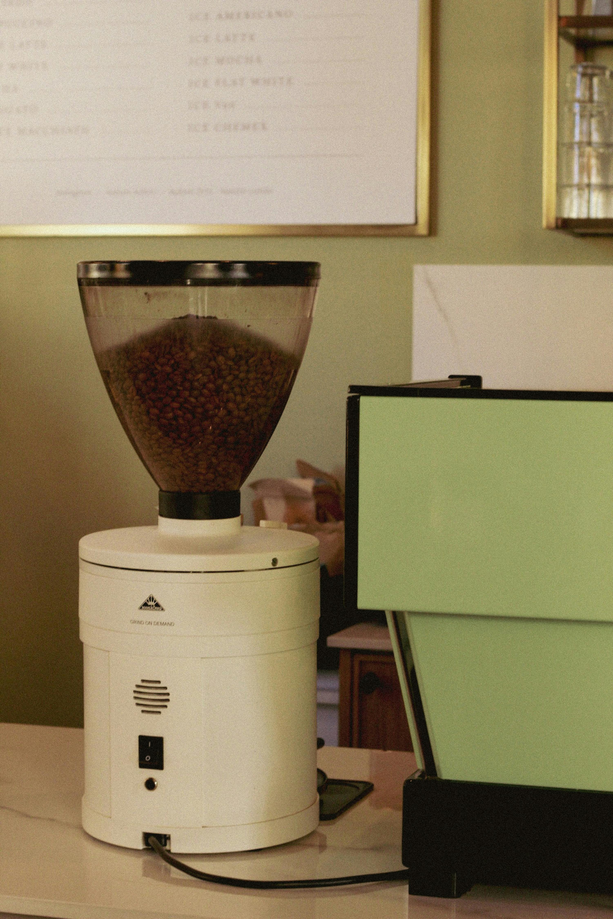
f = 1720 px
What's the depth of the coffee grinder located at x=197, y=569 in this frame? Answer in a sentence. In this image, the depth of the coffee grinder located at x=197, y=569 is roughly 137 cm.
will need to grip the coffee grinder located at x=197, y=569, how wide is it
Answer in a sentence. The coffee grinder located at x=197, y=569 is approximately 19 cm in width.
Give an estimate of the overall length of the coffee grinder located at x=197, y=569. Answer in a sentence. The overall length of the coffee grinder located at x=197, y=569 works out to 48 cm.
